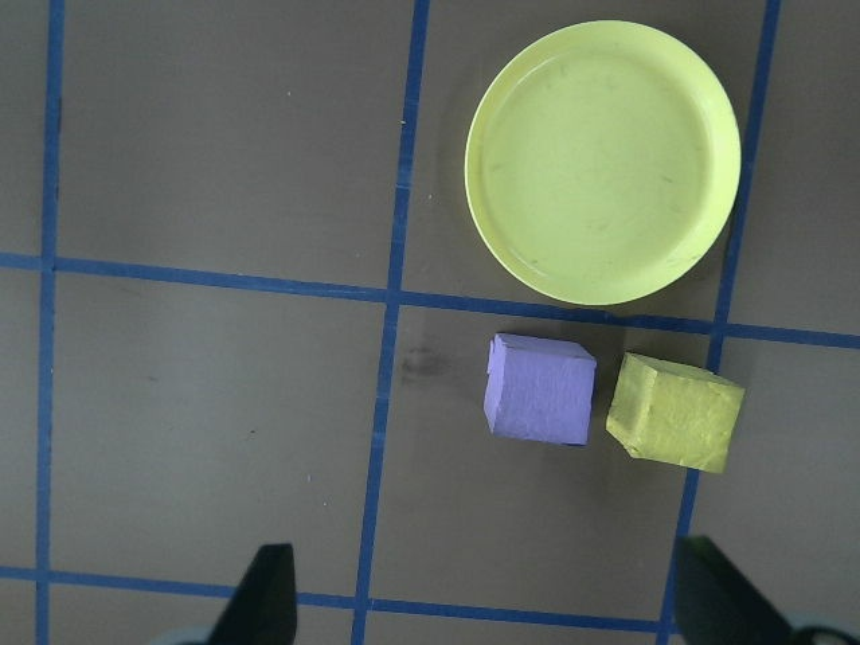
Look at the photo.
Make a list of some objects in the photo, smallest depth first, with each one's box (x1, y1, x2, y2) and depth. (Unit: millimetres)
- purple cube: [484, 333, 597, 445], 395 mm
- yellow cube: [607, 353, 744, 473], 397 mm
- yellow plate: [465, 22, 740, 305], 427 mm

